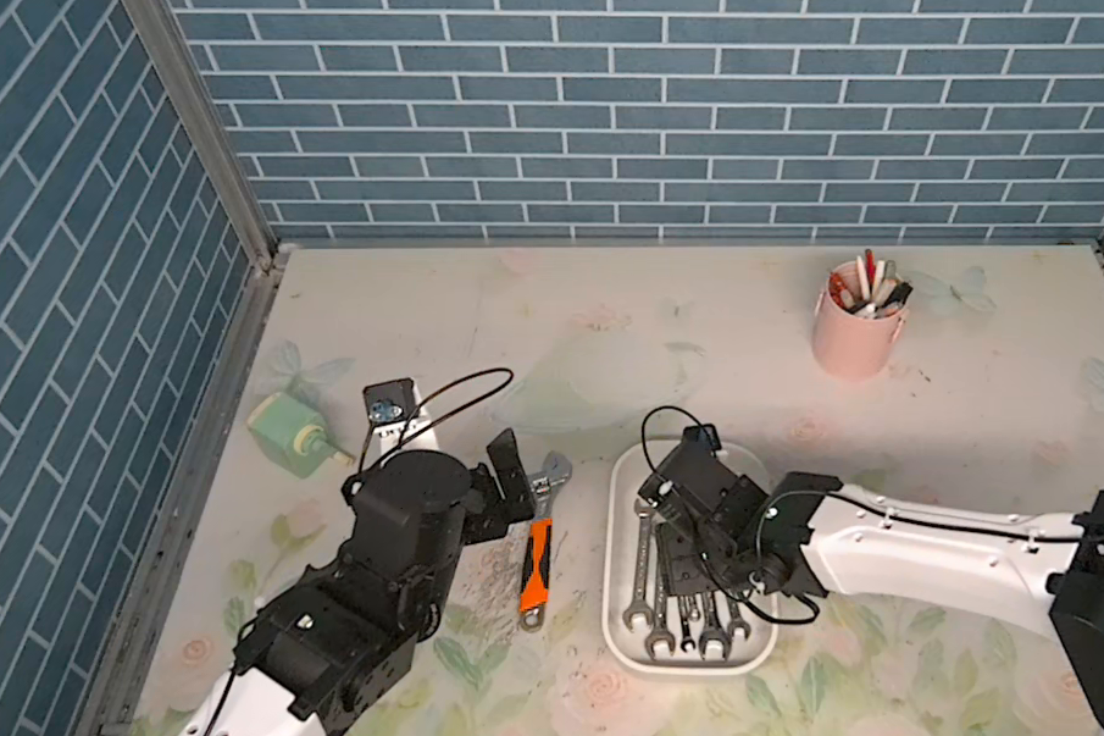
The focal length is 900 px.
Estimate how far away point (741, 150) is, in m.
1.150
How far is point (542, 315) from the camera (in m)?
1.155
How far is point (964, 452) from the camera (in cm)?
102.7
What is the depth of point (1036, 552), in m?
0.510
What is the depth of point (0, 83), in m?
0.772
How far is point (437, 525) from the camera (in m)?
0.566
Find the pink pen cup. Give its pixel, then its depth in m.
(852, 341), 1.036 m
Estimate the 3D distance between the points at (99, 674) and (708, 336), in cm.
74.7
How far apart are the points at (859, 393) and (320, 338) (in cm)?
67.1
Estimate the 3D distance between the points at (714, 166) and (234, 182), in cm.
61.9
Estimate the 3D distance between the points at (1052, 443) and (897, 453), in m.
0.182
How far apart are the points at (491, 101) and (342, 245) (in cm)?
33.9
